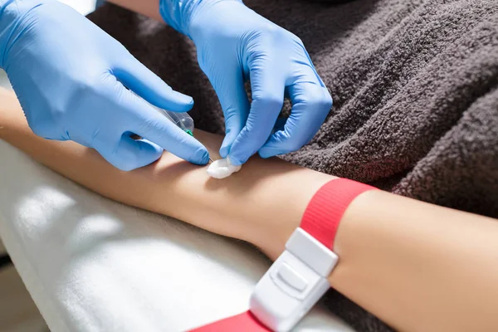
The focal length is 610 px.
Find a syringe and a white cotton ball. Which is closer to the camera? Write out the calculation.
Syringe: at (177, 119), depth ≈ 49.3 cm
White cotton ball: at (222, 168), depth ≈ 43.2 cm
Depths: 43.2 < 49.3
Closer: white cotton ball
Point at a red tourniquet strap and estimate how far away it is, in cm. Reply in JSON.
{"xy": [330, 208], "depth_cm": 38.3}
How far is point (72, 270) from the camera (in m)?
0.431
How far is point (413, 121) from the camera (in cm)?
40.0
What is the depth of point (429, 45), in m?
0.431
